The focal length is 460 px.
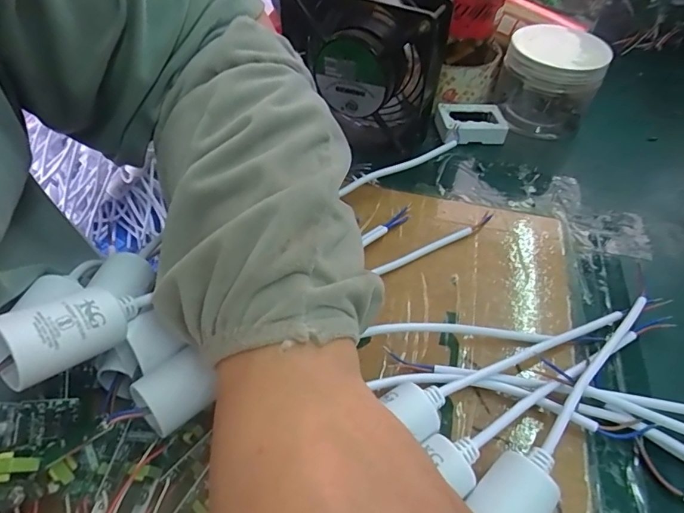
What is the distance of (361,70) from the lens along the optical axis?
0.338 meters

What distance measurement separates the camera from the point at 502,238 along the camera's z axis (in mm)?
326

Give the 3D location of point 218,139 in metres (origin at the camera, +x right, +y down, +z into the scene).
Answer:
(-0.059, -0.056, 0.218)

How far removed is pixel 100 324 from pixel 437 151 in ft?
0.861

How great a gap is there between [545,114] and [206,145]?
342 mm

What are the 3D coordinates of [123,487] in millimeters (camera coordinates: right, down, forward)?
(-94, 99, 196)

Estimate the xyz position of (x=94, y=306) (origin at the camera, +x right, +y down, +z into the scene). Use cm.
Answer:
(-10.2, 2.1, 18.9)

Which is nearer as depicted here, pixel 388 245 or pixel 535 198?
pixel 388 245

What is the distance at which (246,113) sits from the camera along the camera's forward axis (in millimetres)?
219

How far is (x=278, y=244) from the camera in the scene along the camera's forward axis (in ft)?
0.607

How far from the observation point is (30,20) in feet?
0.647

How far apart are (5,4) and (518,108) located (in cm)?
39.6

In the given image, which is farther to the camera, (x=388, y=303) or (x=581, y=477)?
(x=388, y=303)

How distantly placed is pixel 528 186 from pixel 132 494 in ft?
1.098

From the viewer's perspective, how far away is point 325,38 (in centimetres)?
33.8

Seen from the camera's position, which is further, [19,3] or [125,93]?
[125,93]

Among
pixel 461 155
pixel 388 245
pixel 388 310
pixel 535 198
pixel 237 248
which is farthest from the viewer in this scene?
pixel 461 155

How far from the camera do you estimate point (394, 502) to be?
0.141 meters

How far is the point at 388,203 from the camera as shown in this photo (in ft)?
1.137

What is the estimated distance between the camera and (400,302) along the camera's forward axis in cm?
28.4

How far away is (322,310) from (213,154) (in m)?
0.090

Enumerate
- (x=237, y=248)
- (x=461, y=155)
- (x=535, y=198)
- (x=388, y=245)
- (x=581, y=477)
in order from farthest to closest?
(x=461, y=155) > (x=535, y=198) > (x=388, y=245) > (x=581, y=477) > (x=237, y=248)

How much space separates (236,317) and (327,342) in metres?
0.036
